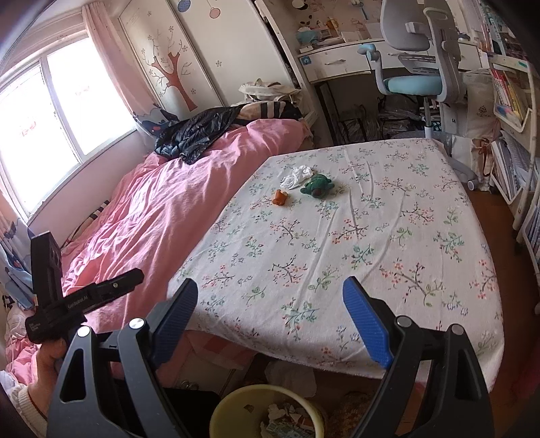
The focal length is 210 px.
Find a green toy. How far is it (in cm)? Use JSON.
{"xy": [319, 184], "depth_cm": 37.1}
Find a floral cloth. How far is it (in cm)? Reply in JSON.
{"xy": [396, 224], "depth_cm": 25.5}
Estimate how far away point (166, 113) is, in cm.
136.3
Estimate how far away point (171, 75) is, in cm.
124.3
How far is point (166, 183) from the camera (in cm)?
64.3
